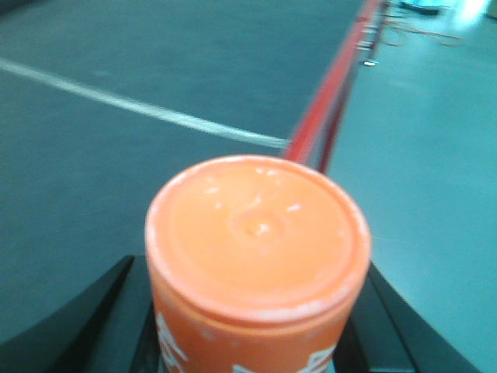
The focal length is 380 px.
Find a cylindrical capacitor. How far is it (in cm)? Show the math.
Pixel: (258, 249)
Edge pixels: (147, 264), (369, 264)
Span in the image = 369 − 147 = 222 px
Actual span ≈ 4.8 cm
Depth = focal length × actual span ÷ span in the image = 380 × 4.8 ÷ 222 = 8.2 cm
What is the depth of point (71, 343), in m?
0.074
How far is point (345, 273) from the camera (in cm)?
8.1
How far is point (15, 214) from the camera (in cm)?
54.6
